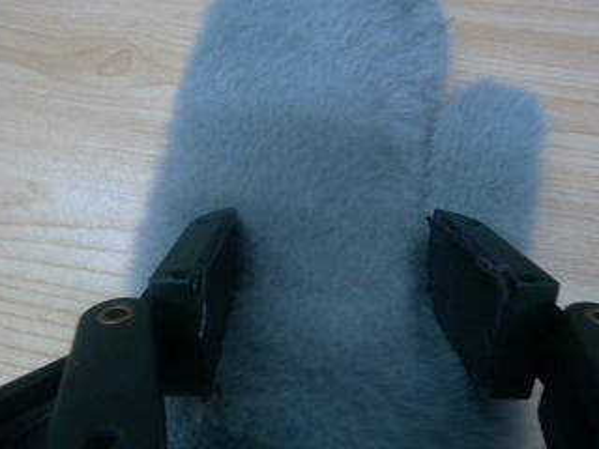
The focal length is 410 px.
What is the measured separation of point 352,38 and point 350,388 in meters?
0.123

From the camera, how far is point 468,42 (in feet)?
0.516

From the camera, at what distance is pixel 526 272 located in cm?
7.1

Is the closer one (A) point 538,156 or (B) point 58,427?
(B) point 58,427

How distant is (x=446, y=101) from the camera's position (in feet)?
0.450

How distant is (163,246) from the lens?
0.366 ft

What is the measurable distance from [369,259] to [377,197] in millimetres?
20

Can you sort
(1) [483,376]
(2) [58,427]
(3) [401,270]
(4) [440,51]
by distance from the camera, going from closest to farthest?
1. (2) [58,427]
2. (1) [483,376]
3. (3) [401,270]
4. (4) [440,51]

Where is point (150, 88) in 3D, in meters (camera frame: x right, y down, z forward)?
(-0.056, -0.051, 0.152)

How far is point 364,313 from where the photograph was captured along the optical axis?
0.095 m

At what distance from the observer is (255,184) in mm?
116

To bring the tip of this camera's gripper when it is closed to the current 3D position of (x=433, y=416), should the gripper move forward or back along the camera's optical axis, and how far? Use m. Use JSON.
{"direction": "back", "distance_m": 0.027}

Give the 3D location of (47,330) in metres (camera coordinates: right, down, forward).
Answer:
(-0.072, 0.030, 0.115)

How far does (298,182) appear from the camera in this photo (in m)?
0.115

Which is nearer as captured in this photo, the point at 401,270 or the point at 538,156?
the point at 401,270

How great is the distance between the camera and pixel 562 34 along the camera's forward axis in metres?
0.158

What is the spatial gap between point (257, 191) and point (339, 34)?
7.8 cm

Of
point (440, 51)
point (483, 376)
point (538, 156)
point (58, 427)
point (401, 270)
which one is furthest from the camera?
point (440, 51)

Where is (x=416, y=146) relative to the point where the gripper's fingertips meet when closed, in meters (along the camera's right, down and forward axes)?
(0.028, -0.030, 0.010)

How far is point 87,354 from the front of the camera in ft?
0.192

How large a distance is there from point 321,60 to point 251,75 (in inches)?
1.00

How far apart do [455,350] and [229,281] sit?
51 millimetres

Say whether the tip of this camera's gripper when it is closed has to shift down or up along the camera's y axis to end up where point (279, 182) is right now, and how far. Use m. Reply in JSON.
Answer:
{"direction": "up", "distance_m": 0.018}

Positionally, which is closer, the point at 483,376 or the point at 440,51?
the point at 483,376

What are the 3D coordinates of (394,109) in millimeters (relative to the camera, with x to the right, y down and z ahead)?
(30, -37, 131)

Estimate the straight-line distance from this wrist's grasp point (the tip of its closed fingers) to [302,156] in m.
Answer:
0.029

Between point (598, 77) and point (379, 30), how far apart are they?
0.265ft
